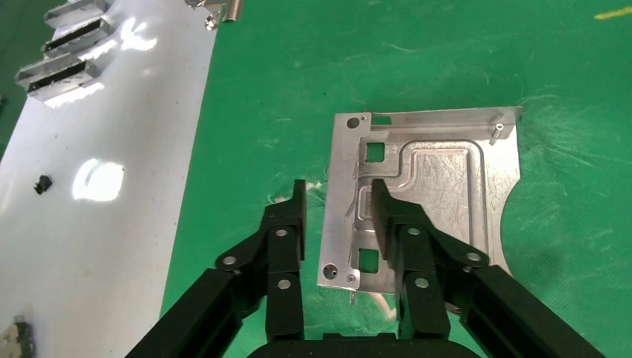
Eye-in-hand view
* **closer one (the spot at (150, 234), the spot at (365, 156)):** spot at (365, 156)
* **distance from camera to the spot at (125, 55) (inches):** 20.4
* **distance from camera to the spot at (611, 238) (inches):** 6.8
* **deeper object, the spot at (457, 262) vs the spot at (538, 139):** spot at (538, 139)
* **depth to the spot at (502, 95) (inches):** 8.5
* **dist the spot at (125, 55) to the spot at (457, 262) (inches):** 23.2
